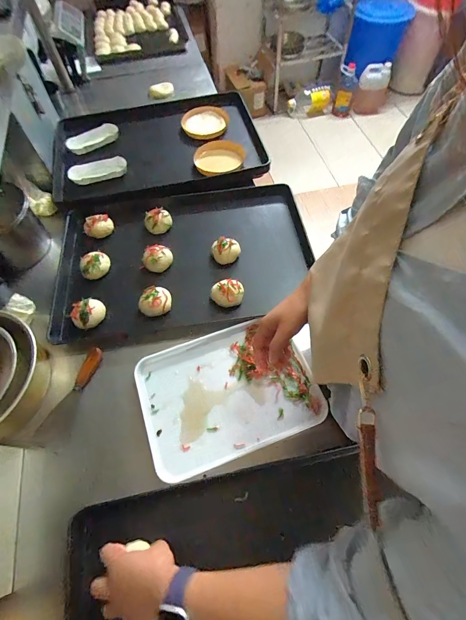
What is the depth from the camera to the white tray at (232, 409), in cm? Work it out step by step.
Edge pixels: (144, 427), (304, 358)
True size parallel to the image plane: about 33.6 cm
Apparent size = sqrt((304 - 144)^2 + (427 - 358)^2) = 174 px
Focal length: about 310 px
Depth = focal length * true size / apparent size = 310 * 33.6 / 174 = 59.9 cm
